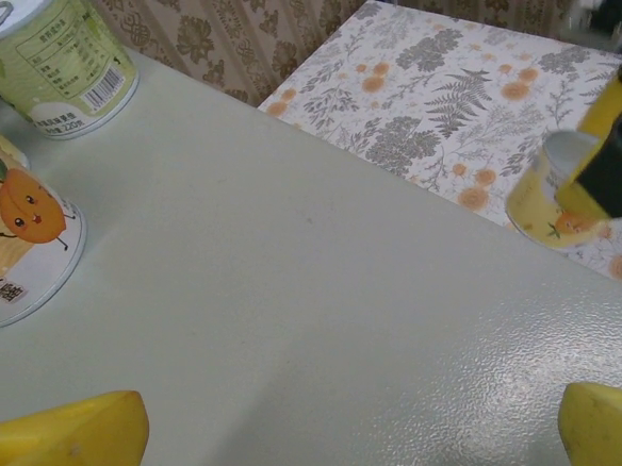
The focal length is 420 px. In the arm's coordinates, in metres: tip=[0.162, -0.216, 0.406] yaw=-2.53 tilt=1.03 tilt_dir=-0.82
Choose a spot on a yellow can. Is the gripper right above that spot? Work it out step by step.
Yellow can: pixel (534, 210)
Going straight down, the gripper lands at: (381, 437)
Offset right in the image ≈ 0.107 m
Offset up in the image ≈ 0.180 m
Image right, in the arm's axes = (cos(yaw), sin(yaw)) = (cos(-2.53), sin(-2.53)) = (-0.819, -0.574)
Image up, in the arm's axes = (-sin(yaw), cos(yaw)) = (0.574, -0.819)
Move = offset right · image right + offset up · image up = 0.107 · (-0.819, -0.574) + 0.180 · (0.574, -0.819) = (0.016, -0.209) m
New position = tip + move = (0.162, -0.216) + (0.016, -0.209) = (0.178, -0.425) m
Distance to move = √(0.016² + (-0.209)²) = 0.210 m
Lined up (within 0.02 m)? 0.210 ≥ 0.02, so no
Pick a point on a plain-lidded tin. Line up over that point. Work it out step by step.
Plain-lidded tin: pixel (67, 73)
Going straight down, the gripper lands at: (381, 437)
Offset right in the image ≈ -0.155 m
Offset up in the image ≈ 0.182 m
Image right, in the arm's axes = (cos(yaw), sin(yaw)) = (cos(-2.53), sin(-2.53)) = (-0.819, -0.574)
Image up, in the arm's axes = (-sin(yaw), cos(yaw)) = (0.574, -0.819)
Move = offset right · image right + offset up · image up = -0.155 · (-0.819, -0.574) + 0.182 · (0.574, -0.819) = (0.231, -0.060) m
New position = tip + move = (0.162, -0.216) + (0.231, -0.060) = (0.393, -0.276) m
Distance to move = √(0.231² + (-0.060)²) = 0.239 m
Already lined up (within 0.02 m)? 0.239 ≥ 0.02, so no
